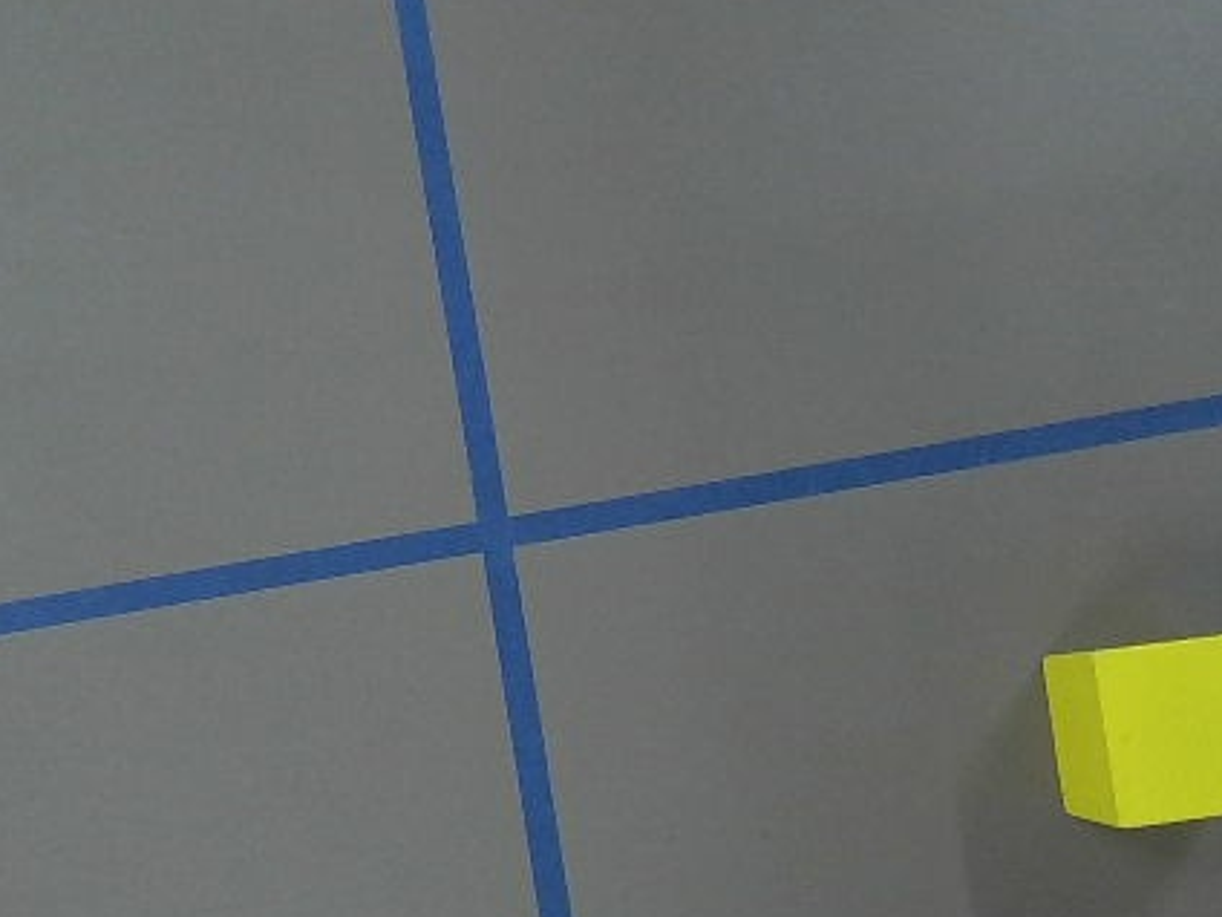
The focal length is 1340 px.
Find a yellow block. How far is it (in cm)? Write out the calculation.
Pixel: (1171, 728)
Endpoints: (1155, 640), (1180, 823)
Size in pixels = √((1180 - 1155)² + (823 - 640)²) = 185 px
Actual size ≈ 5.1 cm
Depth = focal length × actual size / size in pixels = 1340 × 5.1 / 185 = 36.9 cm
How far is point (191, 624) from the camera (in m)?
0.428
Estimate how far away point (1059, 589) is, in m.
0.427
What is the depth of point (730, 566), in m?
0.429
